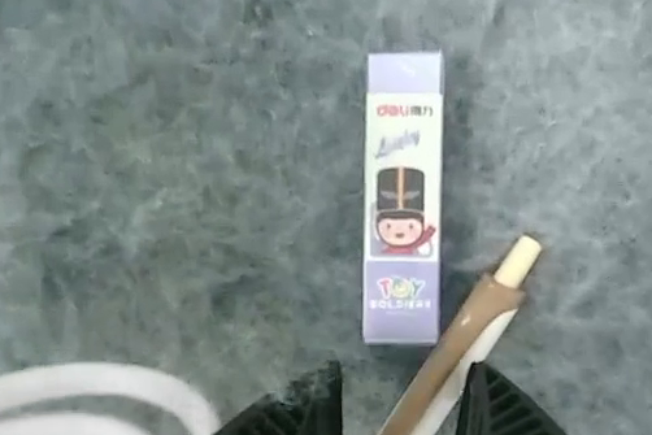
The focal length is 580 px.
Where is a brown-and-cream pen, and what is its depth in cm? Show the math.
Position in the image: (477, 314)
Endpoints: (395, 407), (434, 433)
Size in pixels = sqrt((434 - 395)^2 + (433 - 407)^2) = 47 px
Actual size: about 1.1 cm
Distance = focal length * actual size / size in pixels = 580 * 1.1 / 47 = 13.6 cm
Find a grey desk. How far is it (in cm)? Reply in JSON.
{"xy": [117, 131], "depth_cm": 15.2}
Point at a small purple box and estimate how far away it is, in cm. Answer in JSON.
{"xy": [403, 196], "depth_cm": 12.5}
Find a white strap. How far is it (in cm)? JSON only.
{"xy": [65, 383], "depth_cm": 15.3}
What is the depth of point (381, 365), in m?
0.145
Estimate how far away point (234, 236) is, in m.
0.150
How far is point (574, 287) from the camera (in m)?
0.139
